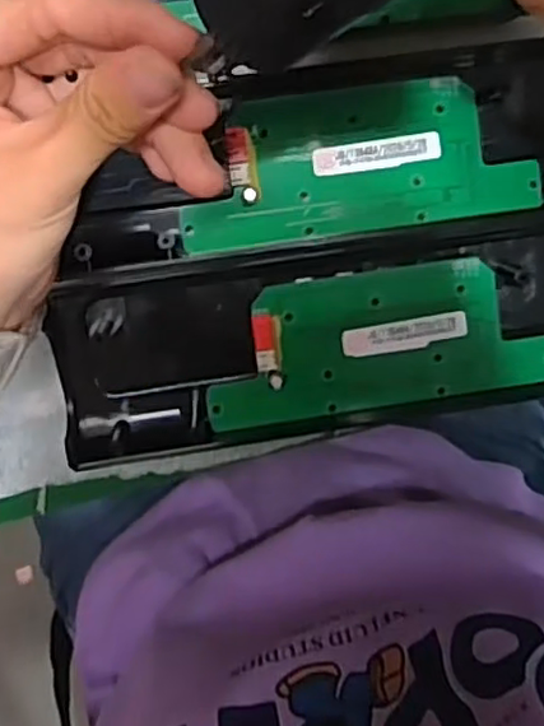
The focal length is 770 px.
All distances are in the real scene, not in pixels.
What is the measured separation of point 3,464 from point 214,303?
10.8 cm

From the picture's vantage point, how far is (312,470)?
0.447 meters

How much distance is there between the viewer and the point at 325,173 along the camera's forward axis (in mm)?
288

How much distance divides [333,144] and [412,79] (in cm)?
3.9

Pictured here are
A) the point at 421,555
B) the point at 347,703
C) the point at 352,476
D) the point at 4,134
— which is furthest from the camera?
the point at 352,476

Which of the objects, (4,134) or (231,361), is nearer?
(4,134)

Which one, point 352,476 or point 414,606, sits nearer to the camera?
point 414,606

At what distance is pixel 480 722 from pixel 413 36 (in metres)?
0.236

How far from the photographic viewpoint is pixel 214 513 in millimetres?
444

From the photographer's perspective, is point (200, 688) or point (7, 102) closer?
point (7, 102)

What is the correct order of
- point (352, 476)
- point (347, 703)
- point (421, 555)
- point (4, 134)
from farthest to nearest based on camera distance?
point (352, 476) > point (421, 555) > point (347, 703) > point (4, 134)

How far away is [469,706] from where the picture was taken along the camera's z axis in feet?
0.871

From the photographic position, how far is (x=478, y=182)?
11.54 inches

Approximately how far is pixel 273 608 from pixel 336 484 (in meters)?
0.114

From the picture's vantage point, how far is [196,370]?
30.6cm

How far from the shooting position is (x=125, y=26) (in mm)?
191

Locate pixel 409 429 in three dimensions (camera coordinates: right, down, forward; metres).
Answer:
(0.084, 0.040, 0.481)

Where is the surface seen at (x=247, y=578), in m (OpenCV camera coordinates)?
(-0.011, 0.097, 0.368)

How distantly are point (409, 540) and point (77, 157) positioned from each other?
21.7 cm

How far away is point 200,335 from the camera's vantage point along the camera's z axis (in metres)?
0.304

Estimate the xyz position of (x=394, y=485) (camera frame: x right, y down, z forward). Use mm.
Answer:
(67, 66, 437)

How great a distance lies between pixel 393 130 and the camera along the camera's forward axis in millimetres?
288

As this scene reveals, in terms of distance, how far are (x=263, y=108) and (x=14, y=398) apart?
0.489 ft
